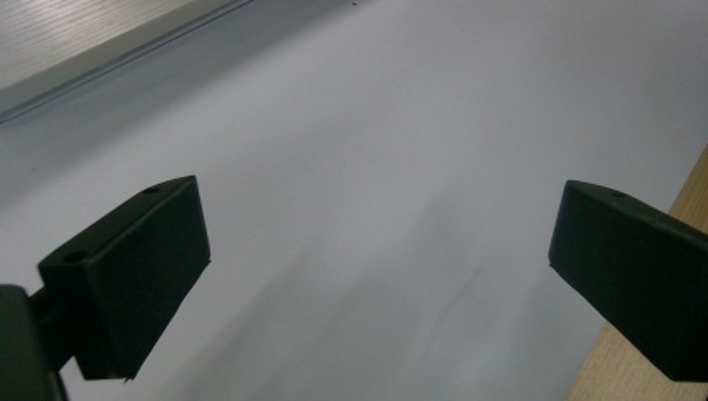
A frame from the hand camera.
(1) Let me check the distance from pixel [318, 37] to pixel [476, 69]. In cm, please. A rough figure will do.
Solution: Approximately 9 centimetres.
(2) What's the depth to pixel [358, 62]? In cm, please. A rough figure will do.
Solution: Approximately 20 centimetres.
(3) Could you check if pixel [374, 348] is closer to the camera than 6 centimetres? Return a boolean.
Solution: False
